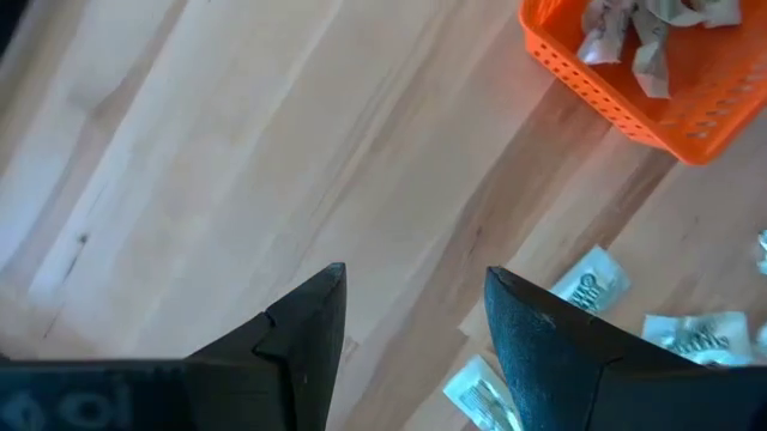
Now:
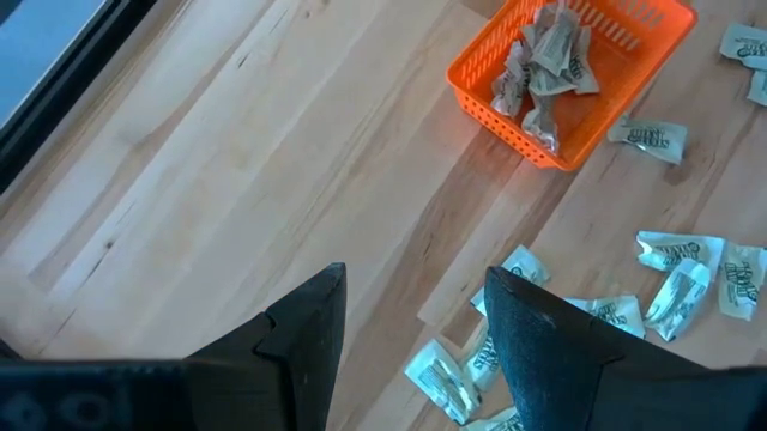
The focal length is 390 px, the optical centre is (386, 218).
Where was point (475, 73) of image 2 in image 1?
[553, 2]
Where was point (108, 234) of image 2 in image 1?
[80, 225]
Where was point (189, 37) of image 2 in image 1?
out of view
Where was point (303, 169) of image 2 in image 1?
[311, 142]
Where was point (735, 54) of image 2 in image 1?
out of view
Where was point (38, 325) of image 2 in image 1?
[23, 327]
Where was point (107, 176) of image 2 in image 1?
[66, 152]
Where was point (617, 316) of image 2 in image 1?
[716, 338]
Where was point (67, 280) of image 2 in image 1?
[44, 279]
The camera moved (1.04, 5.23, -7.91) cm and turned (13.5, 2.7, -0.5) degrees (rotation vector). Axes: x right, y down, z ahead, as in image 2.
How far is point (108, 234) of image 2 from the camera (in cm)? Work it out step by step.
Same point in image 1: (80, 225)
Lens distortion: small
Corrected for the turn = (80, 225) rotated by (-13.5, -2.7, 0.5) degrees = (38, 318)
Disparity in y = 318 - 234 = 84 px
Pixels from centre = 318 - 218 = 100 px
Depth = (focal length × move down - pixels from centre × move ahead) / disparity = (390 × 5.23 - 100 × (-7.91)) / 84 = (2039.7 - (-791)) / 84 = 2830.7 / 84 = 33.7 cm
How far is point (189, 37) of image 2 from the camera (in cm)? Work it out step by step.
Same point in image 1: out of view, so can't triangulate
Depth by eye ≈ 35.8 cm
